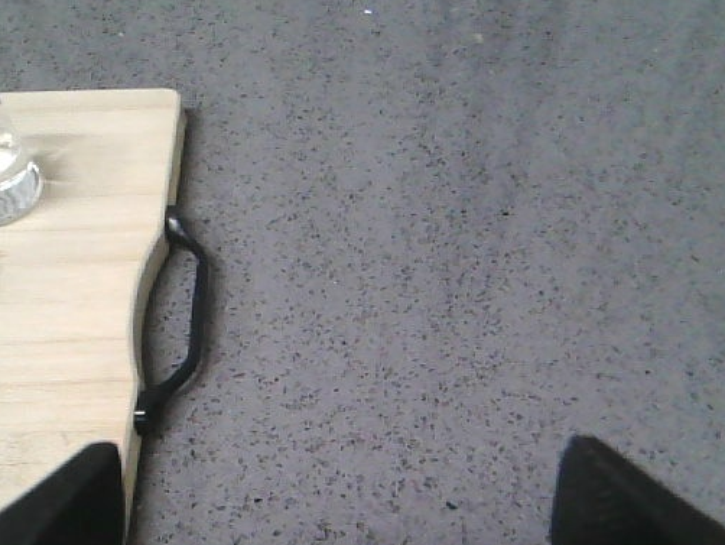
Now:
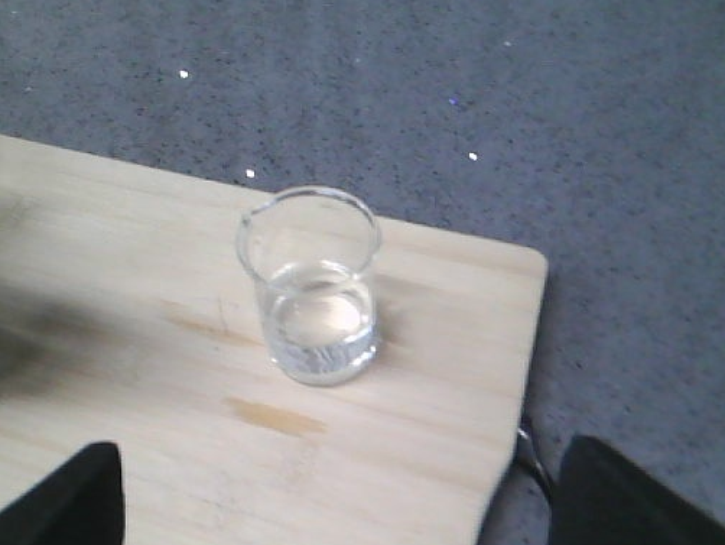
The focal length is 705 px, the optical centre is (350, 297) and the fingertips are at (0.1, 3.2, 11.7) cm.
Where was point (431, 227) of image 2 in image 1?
[81, 89]
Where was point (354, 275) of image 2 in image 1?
out of view
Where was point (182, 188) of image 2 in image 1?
out of view
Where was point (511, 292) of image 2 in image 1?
[151, 123]
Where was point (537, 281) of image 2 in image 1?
[172, 110]
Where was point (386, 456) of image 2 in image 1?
[59, 258]
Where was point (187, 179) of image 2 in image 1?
out of view
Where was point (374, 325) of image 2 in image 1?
[37, 170]
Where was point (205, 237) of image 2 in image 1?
out of view
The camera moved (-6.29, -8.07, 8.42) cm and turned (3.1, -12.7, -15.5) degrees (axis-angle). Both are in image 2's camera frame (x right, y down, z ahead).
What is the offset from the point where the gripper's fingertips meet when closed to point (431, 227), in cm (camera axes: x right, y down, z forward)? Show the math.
In image 1: (81, 89)
Lens distortion: small
Without the rotation = (81, 89) rotated by (-3.1, 12.7, 15.5) degrees = (305, 99)
Shift in y = 99 - 227 = -128 px
Pixels from centre = 99 - 297 = -198 px
Depth = (focal length * move down - pixels from centre * move ahead) / shift = (705 * (-8.07) - (-198) * 8.42) / (-128) = (-5689.35 - (-1667.16)) / (-128) = -4022.19 / (-128) = 31.4 cm
Right of the camera = (x - centre x) * depth / focal length = (431 - 350) * 31.4 / 705 = 3.6 cm
Down from the camera = (y - centre y) * depth / focal length = (227 - 297) * 31.4 / 705 = -3.1 cm
Offset = (right, down, depth) - fingertips = (3.6, -3.1, 31.4) - (0.1, 3.2, 11.7) = (3.5, -6.3, 19.7) cm
Is that point where the fingertips would close? no
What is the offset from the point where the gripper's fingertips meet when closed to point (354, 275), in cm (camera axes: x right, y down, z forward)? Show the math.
In image 1: out of view, so can't triangulate
Depth ~ 23.6 cm
Right of the camera = (x - centre x) * depth / focal length = (354 - 350) * 23.6 / 705 = 0.1 cm
Down from the camera = (y - centre y) * depth / focal length = (275 - 297) * 23.6 / 705 = -0.7 cm
Offset = (right, down, depth) - fingertips = (0.1, -0.7, 23.6) - (0.1, 3.2, 11.7) = (0.0, -3.9, 11.9) cm
Is that point where the fingertips would close? no
